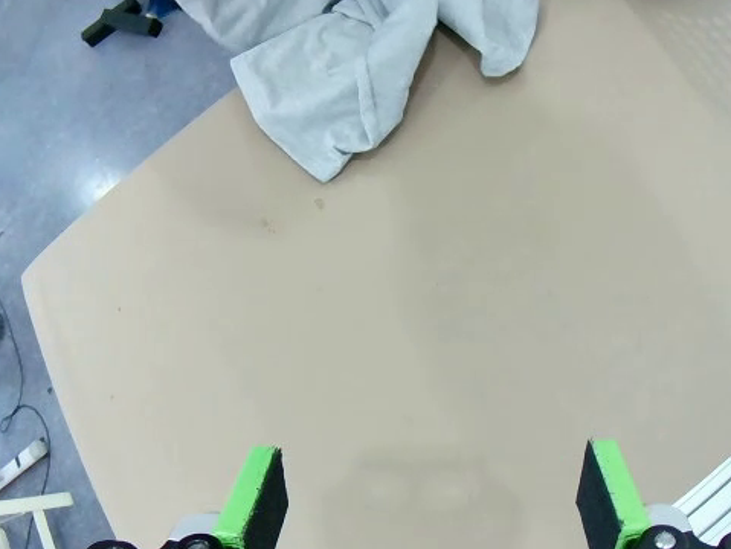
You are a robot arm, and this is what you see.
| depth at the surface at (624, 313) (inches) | 16 |
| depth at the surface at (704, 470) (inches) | 15 |
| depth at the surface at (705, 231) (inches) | 16 |
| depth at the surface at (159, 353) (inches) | 21 |
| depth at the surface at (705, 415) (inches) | 15 |
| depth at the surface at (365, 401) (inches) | 18 |
